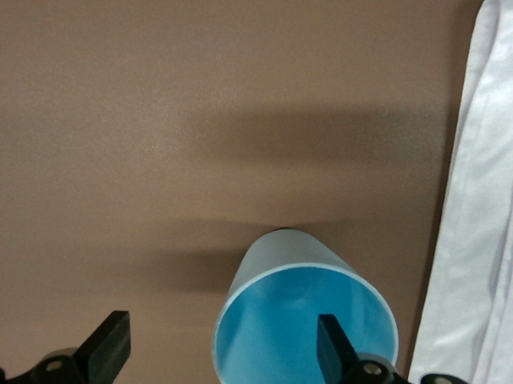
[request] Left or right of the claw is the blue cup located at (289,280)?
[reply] I'm going with right.
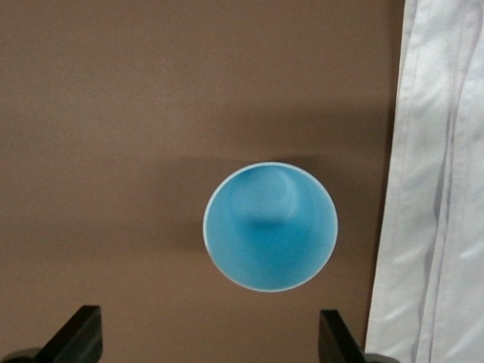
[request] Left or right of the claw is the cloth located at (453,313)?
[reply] I'm going with right.
